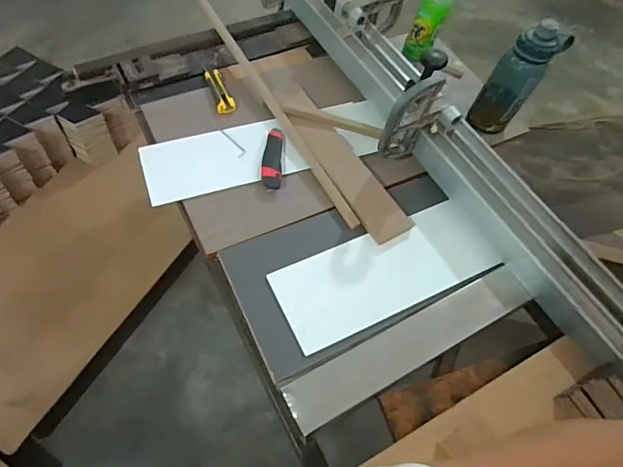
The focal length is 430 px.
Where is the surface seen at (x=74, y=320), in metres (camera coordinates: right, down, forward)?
(-0.881, 0.321, 1.513)

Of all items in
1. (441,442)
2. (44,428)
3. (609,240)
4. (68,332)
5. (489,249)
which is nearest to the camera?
(441,442)

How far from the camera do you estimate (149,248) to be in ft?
5.228

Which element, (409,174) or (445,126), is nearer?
(445,126)

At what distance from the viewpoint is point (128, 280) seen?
1581 mm

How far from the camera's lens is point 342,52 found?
36.52 inches

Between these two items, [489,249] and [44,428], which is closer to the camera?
[489,249]

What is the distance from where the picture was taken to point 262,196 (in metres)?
0.802

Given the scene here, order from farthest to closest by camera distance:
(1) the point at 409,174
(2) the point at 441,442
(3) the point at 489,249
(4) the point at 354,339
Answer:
(1) the point at 409,174 > (3) the point at 489,249 > (4) the point at 354,339 > (2) the point at 441,442

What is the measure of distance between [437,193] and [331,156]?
22.4 cm

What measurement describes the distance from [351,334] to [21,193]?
1.443 m

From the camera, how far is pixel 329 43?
96.2cm

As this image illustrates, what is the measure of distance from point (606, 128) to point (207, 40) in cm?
210.1

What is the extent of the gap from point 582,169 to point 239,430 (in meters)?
1.909

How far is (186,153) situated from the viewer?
0.821m

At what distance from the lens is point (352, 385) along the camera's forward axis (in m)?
0.636

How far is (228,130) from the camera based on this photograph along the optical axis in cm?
86.2

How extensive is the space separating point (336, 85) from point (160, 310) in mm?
1011

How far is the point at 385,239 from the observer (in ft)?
2.544

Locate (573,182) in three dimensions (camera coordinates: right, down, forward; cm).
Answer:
(124.3, -24.3, 213.8)

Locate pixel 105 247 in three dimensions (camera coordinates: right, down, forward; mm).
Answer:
(-787, 52, 1565)

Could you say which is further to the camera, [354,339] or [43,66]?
[43,66]

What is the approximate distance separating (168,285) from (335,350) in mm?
1031
